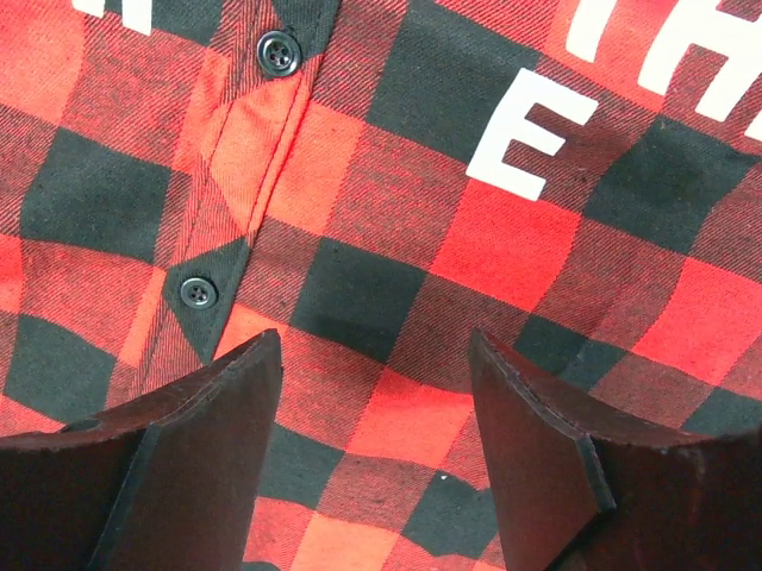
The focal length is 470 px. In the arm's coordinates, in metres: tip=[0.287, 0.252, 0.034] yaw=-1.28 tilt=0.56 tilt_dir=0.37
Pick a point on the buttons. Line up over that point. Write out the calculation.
Buttons: pixel (278, 51)
Spot straight below the gripper: (379, 316)
Error right in the picture ≈ -0.029 m
Error up in the picture ≈ 0.086 m
Picture right, in the arm's axes = (cos(yaw), sin(yaw)) = (cos(-1.28), sin(-1.28)) = (0.287, -0.958)
Picture up, in the arm's axes = (-sin(yaw), cos(yaw)) = (0.958, 0.287)
Move = error right × picture right + error up × picture up = -0.029 × (0.287, -0.958) + 0.086 × (0.958, 0.287) = (0.074, 0.052) m
Goal = tip + move = (0.287, 0.252) + (0.074, 0.052) = (0.361, 0.304) m
Distance to move = √(0.074² + 0.052²) = 0.090 m
Already lined up (within 0.02 m)? 0.090 ≥ 0.02, so no
